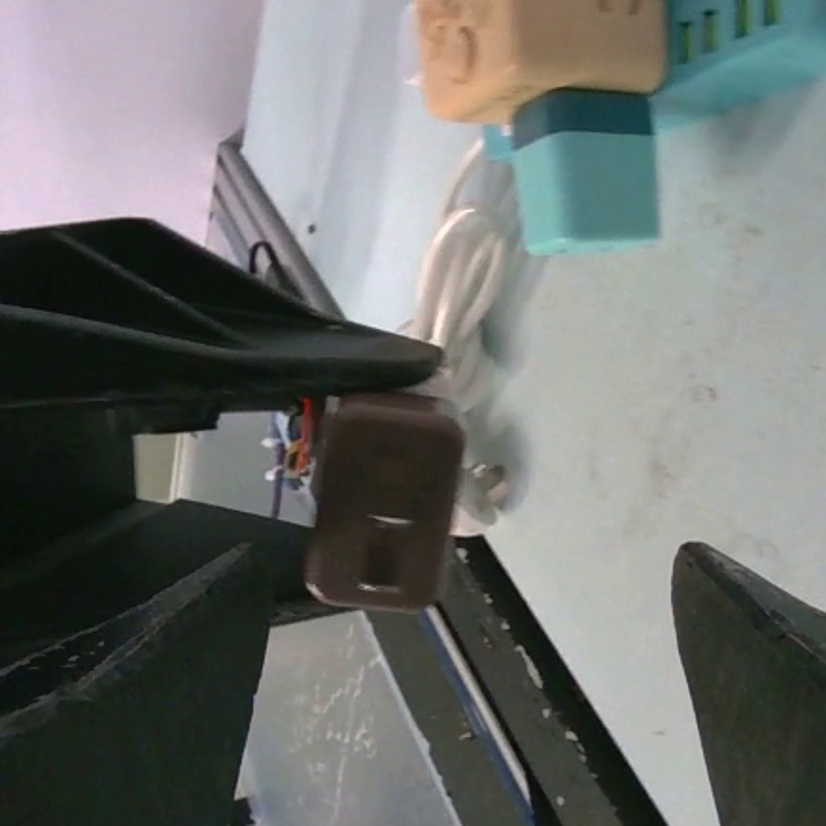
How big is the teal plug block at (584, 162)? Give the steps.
Physical span ≈ 4.6 cm
Edge pixels: (580, 90), (590, 250)
Span in pixels = √((590 − 580)² + (250 − 90)²) = 160 px
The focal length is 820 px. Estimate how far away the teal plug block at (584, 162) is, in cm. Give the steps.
Distance from the camera = focal length × physical span ÷ span in pixels = 820 × 4.6 ÷ 160 = 23.6 cm
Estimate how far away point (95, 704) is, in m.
0.08
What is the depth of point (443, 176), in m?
0.43
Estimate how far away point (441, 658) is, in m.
0.45
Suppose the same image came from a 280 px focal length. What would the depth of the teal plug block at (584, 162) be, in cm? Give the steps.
Distance from the camera = focal length × physical span ÷ span in pixels = 280 × 4.6 ÷ 160 = 8.1 cm
